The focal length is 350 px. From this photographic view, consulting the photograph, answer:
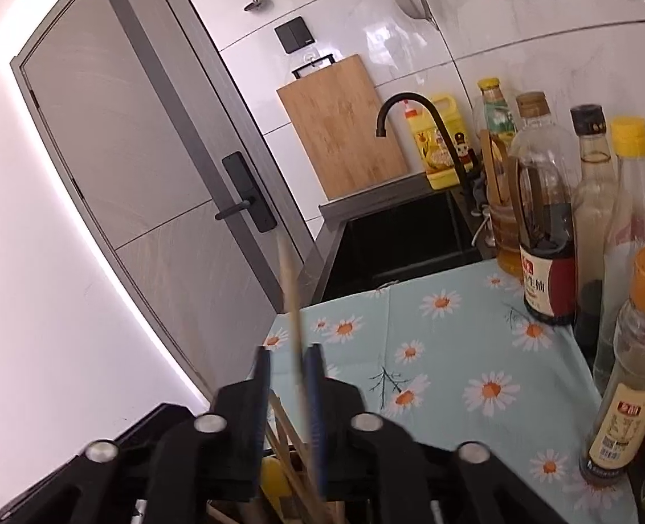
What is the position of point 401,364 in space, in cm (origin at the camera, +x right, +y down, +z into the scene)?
(10.1, 12.8, 42.1)

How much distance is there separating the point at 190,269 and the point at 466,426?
1.230m

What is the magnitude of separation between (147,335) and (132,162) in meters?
0.849

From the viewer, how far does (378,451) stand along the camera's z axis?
0.227 ft

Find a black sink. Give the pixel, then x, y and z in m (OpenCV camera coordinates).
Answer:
[403, 240], at (0.228, -0.060, 0.966)

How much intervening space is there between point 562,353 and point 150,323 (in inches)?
63.92

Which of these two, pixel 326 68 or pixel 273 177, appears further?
pixel 273 177

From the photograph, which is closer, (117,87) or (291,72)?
(291,72)

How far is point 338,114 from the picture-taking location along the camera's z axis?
35.60 inches

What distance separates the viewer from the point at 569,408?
0.832ft

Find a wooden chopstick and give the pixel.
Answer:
[292, 314]

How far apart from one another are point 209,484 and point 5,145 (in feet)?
5.503

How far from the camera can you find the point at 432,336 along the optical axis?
441 mm

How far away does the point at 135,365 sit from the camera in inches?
55.80

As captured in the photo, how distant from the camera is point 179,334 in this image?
4.960 ft

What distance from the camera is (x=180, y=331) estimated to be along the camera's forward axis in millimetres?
1497

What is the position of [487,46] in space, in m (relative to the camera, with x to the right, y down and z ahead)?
(0.300, -0.375, 0.480)

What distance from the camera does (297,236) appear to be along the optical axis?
1155 millimetres

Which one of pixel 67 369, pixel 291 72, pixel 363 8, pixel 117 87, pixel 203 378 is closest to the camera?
pixel 363 8

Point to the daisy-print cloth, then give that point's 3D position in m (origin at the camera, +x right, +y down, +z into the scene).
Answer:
(449, 348), at (0.161, 0.106, 0.408)
